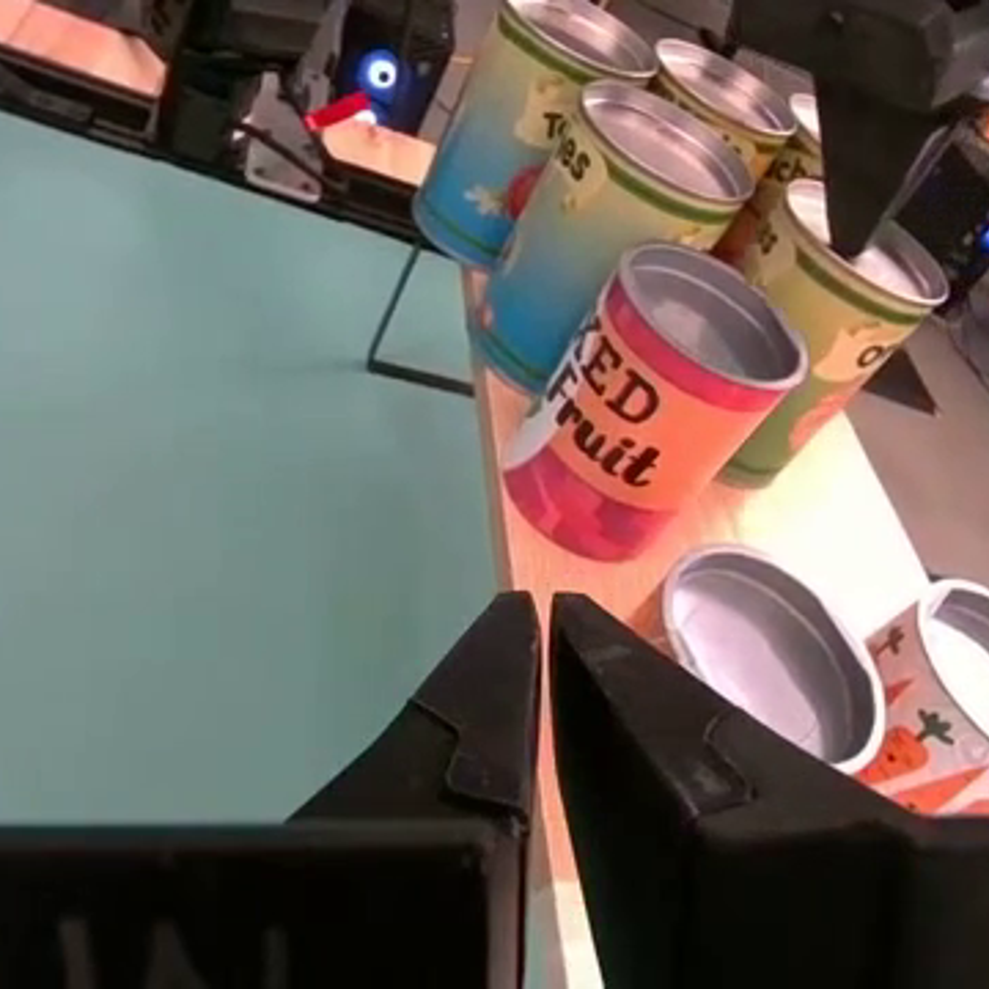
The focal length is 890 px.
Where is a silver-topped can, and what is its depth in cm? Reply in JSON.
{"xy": [641, 179], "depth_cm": 28.1}
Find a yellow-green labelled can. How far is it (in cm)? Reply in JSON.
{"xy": [855, 303], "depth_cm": 31.0}
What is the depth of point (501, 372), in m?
0.34
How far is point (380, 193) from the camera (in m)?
0.65
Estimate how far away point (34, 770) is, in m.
0.32
